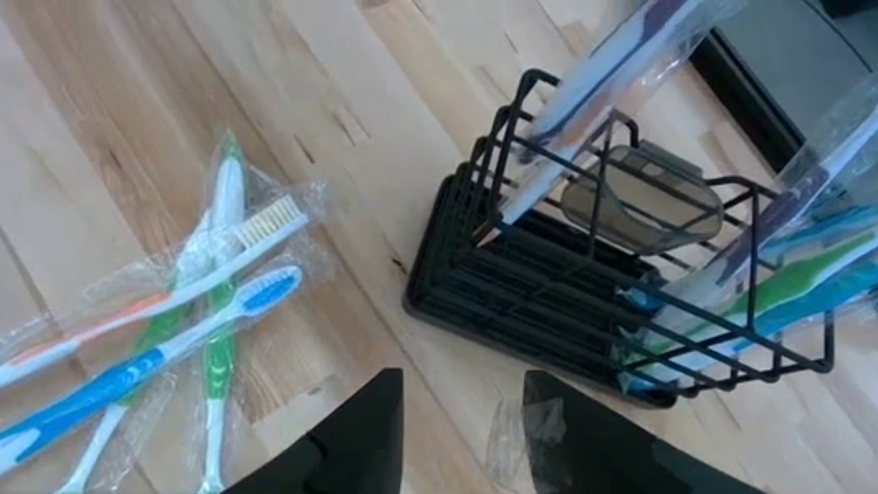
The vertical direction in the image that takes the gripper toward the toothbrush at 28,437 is down.
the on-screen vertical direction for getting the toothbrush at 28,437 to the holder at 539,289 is up
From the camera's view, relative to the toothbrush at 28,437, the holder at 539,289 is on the right.
